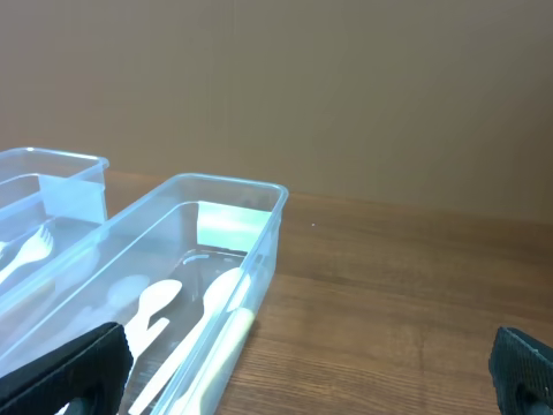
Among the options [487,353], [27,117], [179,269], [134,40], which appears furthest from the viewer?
[27,117]

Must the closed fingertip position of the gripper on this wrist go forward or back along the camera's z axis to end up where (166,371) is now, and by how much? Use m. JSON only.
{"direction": "forward", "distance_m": 0.212}

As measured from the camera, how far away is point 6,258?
439 mm

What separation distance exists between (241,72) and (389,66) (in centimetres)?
22.1

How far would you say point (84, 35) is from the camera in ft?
1.981

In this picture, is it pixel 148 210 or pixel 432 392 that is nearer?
pixel 432 392

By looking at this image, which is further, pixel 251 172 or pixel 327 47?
pixel 251 172

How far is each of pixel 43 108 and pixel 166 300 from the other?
500 mm

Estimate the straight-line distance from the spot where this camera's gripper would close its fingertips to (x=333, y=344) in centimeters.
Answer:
26.5

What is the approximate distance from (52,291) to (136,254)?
3.94 inches

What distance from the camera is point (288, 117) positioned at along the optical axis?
588 millimetres

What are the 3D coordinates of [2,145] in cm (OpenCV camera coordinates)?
(-50.6, -11.5, 73.7)

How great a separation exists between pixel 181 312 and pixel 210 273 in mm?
66

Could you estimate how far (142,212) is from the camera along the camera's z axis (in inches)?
14.97

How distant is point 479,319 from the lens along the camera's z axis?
1.211 ft

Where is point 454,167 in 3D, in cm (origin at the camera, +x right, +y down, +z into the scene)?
(27.9, -6.2, 56.1)

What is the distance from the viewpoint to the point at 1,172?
0.472 meters

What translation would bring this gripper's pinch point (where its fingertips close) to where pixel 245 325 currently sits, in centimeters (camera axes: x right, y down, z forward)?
(-3.6, 7.3, 25.1)

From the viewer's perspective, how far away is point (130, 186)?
63.8 centimetres

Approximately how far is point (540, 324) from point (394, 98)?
0.348 metres

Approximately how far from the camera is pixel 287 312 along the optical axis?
1.230 feet

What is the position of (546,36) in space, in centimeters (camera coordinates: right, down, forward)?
(35.7, -22.7, 46.0)

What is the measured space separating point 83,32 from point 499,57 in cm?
61.8

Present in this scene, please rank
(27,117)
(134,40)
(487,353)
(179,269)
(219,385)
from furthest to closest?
(27,117) → (134,40) → (179,269) → (487,353) → (219,385)

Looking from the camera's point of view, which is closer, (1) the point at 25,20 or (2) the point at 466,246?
(2) the point at 466,246

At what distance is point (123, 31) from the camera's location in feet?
1.926

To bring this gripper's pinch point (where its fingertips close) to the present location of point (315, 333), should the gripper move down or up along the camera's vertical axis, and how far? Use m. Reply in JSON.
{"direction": "down", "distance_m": 0.084}
